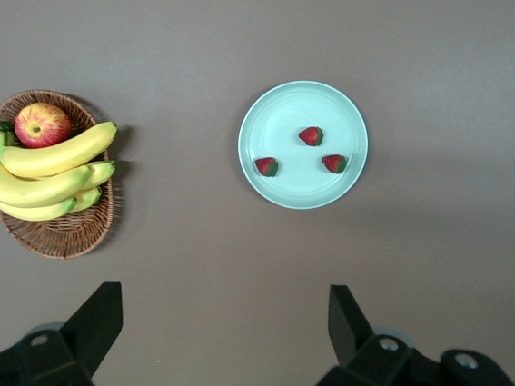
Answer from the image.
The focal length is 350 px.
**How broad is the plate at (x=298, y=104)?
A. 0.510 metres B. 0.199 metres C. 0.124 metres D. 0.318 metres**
B.

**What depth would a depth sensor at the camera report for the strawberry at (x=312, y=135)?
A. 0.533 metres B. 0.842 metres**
A.

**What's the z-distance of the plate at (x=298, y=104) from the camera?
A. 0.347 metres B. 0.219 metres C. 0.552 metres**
C.

